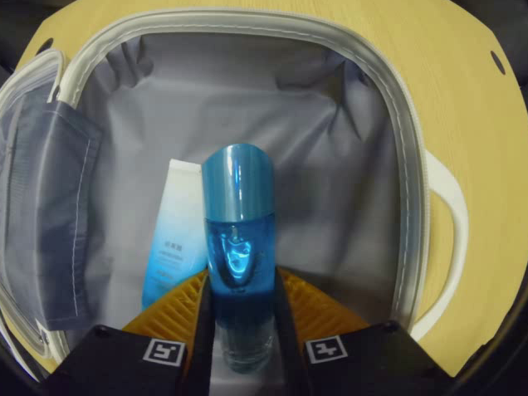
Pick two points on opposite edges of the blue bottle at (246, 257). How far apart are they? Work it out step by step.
True span ≈ 3.0 cm
Opposite edges: (209, 259), (274, 257)
Span in pixels = √((274 - 209)² + (259 - 257)²) = 65 px
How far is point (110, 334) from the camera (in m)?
0.07
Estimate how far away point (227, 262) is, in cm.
11.6
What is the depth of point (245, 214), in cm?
11.4
